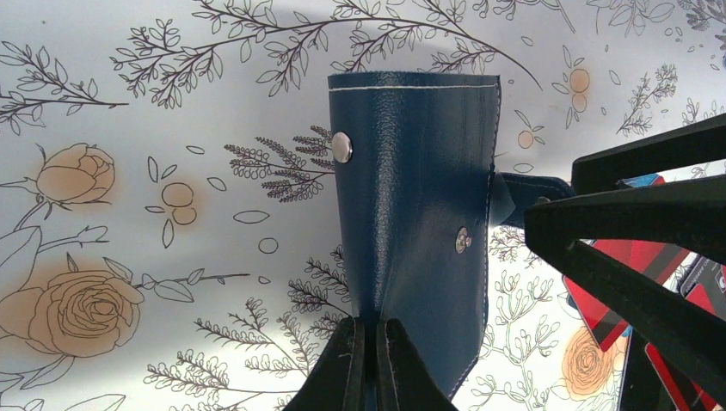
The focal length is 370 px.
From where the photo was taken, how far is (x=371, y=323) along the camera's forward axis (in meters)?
0.089

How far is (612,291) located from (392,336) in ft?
0.215

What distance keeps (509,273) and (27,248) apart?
171 millimetres

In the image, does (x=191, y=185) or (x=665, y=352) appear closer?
(x=665, y=352)

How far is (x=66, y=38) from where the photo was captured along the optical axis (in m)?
0.101

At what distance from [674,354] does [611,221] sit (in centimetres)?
3.6

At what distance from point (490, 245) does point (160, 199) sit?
127 mm

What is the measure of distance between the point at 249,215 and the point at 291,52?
56 millimetres

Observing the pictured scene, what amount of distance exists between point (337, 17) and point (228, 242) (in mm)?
84

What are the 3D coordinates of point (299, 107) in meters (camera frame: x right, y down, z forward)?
(-0.021, -0.033, 0.125)

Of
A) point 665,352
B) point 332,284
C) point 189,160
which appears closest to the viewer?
point 665,352

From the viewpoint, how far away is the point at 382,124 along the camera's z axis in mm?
78

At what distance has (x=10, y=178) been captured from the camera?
9.9 centimetres

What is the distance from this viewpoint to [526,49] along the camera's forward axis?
0.520 ft

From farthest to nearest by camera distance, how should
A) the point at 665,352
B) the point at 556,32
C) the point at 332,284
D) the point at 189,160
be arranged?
1. the point at 556,32
2. the point at 332,284
3. the point at 189,160
4. the point at 665,352

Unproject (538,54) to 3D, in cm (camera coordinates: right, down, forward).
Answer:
(7.6, -6.6, 16.1)

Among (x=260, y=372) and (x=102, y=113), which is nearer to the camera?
(x=102, y=113)

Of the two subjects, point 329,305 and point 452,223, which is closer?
point 452,223

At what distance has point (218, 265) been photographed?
0.120 metres

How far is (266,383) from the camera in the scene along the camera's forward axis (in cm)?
12.9

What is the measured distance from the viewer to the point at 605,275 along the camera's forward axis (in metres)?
0.103

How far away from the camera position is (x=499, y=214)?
134mm

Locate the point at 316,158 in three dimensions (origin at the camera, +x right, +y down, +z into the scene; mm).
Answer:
(-16, -16, 129)
